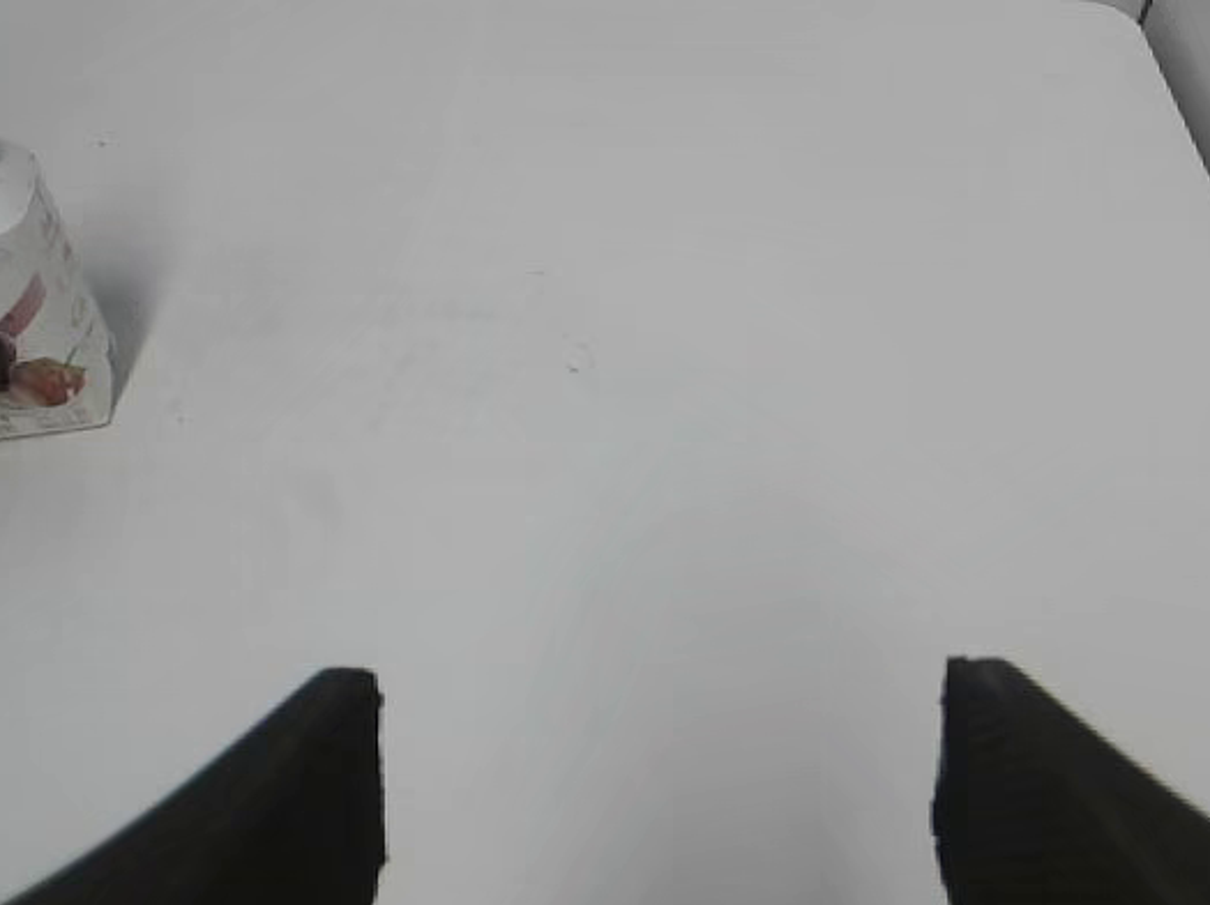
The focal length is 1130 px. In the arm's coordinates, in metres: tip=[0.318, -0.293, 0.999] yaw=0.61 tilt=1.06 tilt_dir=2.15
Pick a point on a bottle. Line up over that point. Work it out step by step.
Bottle: pixel (5, 291)
Where the gripper would land: below the image
Offset right in the image ~ -0.222 m
Offset up in the image ~ 0.257 m
Image right, in the arm's axes = (cos(yaw), sin(yaw)) = (cos(0.61), sin(0.61)) = (0.820, 0.573)
Image up, in the arm's axes = (-sin(yaw), cos(yaw)) = (-0.573, 0.820)
Move = offset right * image right + offset up * image up = -0.222 * (0.820, 0.573) + 0.257 * (-0.573, 0.820) = (-0.329, 0.084) m
Target = tip + move = (0.318, -0.293) + (-0.329, 0.084) = (-0.011, -0.209) m
Distance to move = sqrt((-0.329)**2 + 0.084**2) = 0.340 m
Lined up before moving (within 0.02 m)? 0.340 >= 0.02, so no
